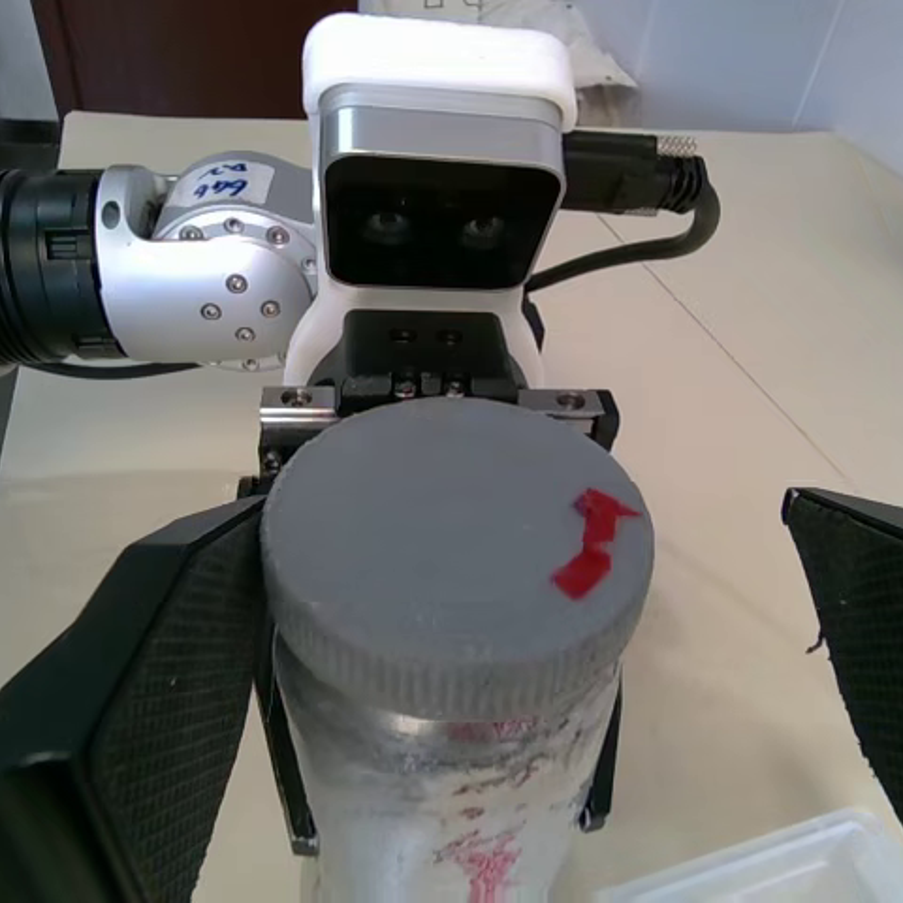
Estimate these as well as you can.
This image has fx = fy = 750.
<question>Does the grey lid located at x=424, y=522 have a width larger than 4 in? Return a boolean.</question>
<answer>False</answer>
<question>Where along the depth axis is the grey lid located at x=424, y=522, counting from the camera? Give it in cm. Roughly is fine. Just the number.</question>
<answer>8</answer>
